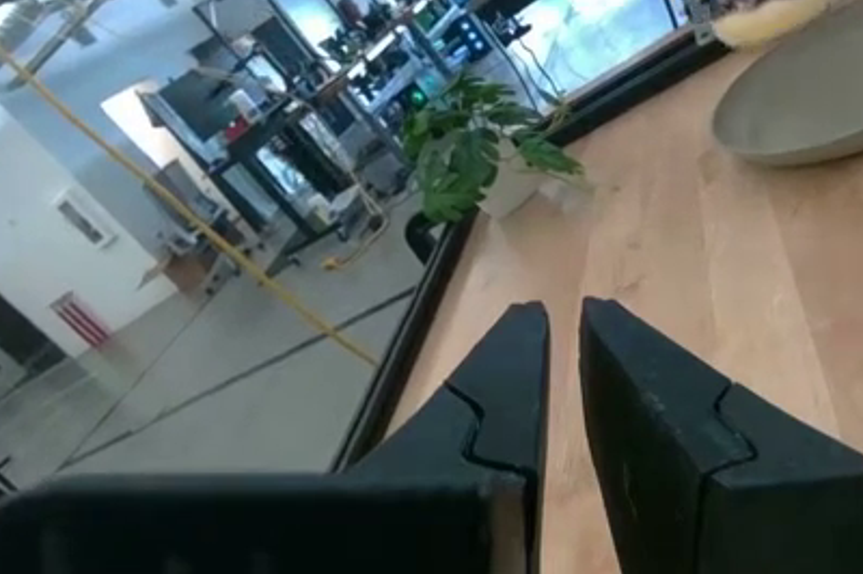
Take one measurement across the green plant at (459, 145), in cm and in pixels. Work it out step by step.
Actual size ≈ 12.5 cm
Edges: (414, 163), (540, 116)
Apparent size = sqrt((540 - 414)^2 + (163 - 116)^2) = 134 px
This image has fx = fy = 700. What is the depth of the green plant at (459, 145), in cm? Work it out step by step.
Distance from the camera = focal length * actual size / apparent size = 700 * 12.5 / 134 = 65.3 cm
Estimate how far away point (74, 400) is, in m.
3.938
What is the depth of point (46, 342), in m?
4.298
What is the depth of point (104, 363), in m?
4.221
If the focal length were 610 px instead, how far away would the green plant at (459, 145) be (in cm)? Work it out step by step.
Distance from the camera = focal length * actual size / apparent size = 610 * 12.5 / 134 = 56.9 cm
